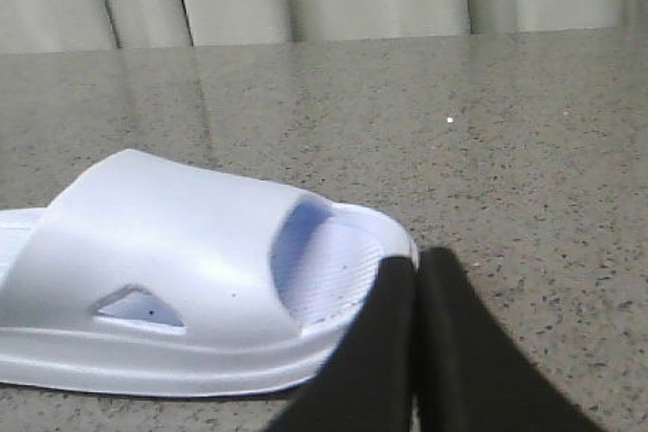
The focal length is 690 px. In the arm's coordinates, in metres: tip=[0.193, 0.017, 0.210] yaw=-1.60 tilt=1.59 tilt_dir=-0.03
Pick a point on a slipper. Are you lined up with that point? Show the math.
Slipper: at (174, 279)
Going straight down, the gripper lands: below the picture
Gap right in the picture ≈ -0.085 m
Gap up in the picture ≈ 0.098 m
Picture right, in the arm's axes = (cos(yaw), sin(yaw)) = (cos(-1.60), sin(-1.60)) = (-0.029, -1.000)
Picture up, in the arm's axes = (-sin(yaw), cos(yaw)) = (1.000, -0.029)
Move = gap right * picture right + gap up * picture up = -0.085 * (-0.029, -1.000) + 0.098 * (1.000, -0.029) = (0.100, 0.082) m
New position = tip + move = (0.193, 0.017) + (0.100, 0.082) = (0.293, 0.099) m
Length of the move = sqrt(0.100^2 + 0.082^2) = 0.129 m
Lined up (within 0.02 m)? 0.129 >= 0.02, so no
